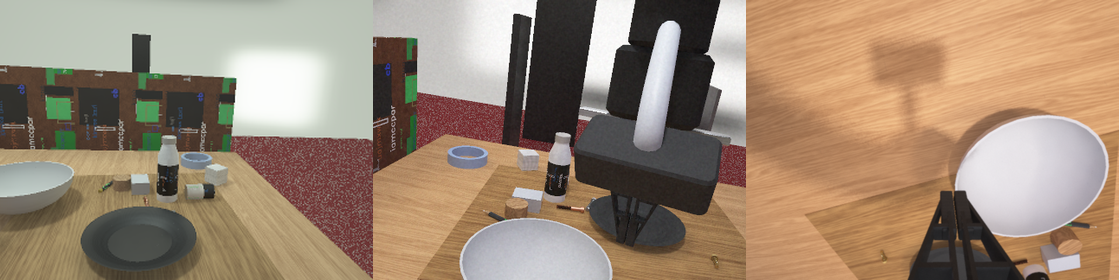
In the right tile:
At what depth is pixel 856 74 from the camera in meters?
0.244

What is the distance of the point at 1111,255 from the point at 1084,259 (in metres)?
0.052

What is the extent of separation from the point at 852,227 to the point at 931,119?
0.259m

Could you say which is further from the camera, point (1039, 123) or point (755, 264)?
point (755, 264)

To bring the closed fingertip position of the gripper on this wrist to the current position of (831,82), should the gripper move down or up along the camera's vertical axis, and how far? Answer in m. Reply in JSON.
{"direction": "up", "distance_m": 0.106}

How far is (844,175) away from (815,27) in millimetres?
207

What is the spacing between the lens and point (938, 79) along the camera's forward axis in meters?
0.245

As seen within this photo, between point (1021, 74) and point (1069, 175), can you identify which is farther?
point (1069, 175)

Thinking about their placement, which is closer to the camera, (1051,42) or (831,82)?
(1051,42)

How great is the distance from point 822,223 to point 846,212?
0.187 feet

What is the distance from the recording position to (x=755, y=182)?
1.048 ft

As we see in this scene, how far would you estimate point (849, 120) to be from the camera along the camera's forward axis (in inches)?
10.63

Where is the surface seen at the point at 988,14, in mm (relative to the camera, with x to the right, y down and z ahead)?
(62, -141, 214)

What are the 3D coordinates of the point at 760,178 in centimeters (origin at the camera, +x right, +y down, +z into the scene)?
(-28.5, 6.3, 31.6)

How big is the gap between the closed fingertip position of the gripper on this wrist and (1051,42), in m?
0.226

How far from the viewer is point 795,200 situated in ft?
1.100

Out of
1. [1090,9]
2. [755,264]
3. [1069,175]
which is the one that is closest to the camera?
[1090,9]

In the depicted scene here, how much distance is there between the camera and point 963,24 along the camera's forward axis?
219 mm

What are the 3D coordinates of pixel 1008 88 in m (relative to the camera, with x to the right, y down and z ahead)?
(0.098, -0.066, 0.248)

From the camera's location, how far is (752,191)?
0.328 metres

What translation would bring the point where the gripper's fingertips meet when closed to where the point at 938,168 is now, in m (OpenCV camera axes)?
(-0.001, 0.014, 0.192)

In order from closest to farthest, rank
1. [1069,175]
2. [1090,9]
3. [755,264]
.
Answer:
[1090,9], [1069,175], [755,264]

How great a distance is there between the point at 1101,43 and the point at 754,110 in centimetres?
45.4

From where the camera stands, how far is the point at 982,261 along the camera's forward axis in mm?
374

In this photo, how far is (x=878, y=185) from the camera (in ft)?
1.041

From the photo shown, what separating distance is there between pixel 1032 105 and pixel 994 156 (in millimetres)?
88

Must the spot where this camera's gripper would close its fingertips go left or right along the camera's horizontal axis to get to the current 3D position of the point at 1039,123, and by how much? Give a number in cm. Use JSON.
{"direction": "right", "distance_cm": 12.4}
